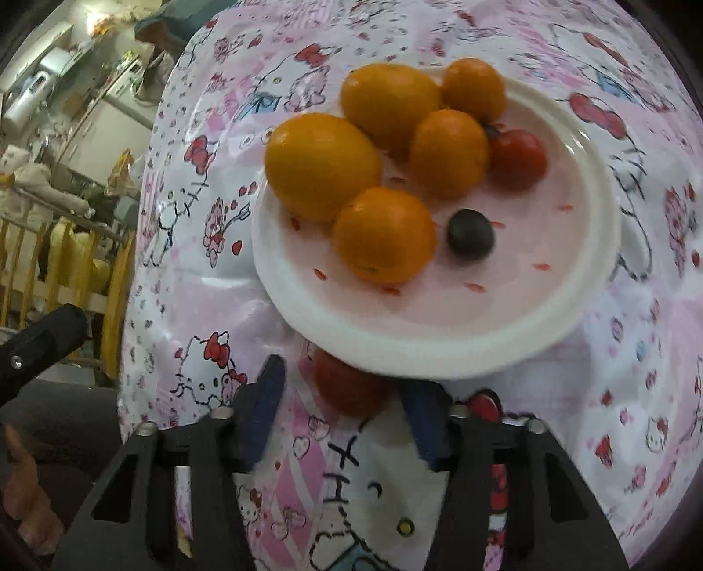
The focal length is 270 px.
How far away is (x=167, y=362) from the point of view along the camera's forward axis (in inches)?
6.58

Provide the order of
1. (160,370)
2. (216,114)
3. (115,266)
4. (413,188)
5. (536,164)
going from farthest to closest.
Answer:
(115,266) > (216,114) > (160,370) > (413,188) > (536,164)

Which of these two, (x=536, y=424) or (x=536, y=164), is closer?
(x=536, y=424)

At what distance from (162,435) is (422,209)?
0.128 m

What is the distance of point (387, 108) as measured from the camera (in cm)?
11.4

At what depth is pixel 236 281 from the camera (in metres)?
0.170

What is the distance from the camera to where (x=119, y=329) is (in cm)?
102.5

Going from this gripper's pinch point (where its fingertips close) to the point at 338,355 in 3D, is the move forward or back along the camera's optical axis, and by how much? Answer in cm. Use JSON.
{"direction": "back", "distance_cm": 2.8}

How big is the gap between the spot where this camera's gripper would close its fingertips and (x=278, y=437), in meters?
0.057

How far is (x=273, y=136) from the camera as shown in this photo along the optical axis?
0.121 meters

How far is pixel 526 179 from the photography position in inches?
4.00

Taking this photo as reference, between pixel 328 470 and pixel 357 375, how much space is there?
0.186 feet

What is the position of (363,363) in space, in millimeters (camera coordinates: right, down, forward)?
(8, 26, 97)

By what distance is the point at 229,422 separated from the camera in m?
0.074

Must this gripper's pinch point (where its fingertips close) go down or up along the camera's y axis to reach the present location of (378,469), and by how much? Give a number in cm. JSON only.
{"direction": "down", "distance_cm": 4.6}

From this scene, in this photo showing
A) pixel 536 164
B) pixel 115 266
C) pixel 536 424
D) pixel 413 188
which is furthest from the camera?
pixel 115 266

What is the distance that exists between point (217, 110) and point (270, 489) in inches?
13.06

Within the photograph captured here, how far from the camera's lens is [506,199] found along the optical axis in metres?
0.115

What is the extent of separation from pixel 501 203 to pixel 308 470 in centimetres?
17.0

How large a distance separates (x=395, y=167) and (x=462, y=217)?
60 millimetres

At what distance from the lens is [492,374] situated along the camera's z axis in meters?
0.098

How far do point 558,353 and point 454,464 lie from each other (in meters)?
0.068

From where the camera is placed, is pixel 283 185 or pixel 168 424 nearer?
pixel 283 185

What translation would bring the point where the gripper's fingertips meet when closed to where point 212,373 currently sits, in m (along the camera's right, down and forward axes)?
(-0.084, 0.015, 0.026)

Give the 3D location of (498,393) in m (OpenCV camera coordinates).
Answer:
(0.066, 0.042, 0.095)

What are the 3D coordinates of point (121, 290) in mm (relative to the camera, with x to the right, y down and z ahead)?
(-1109, -12, 1040)
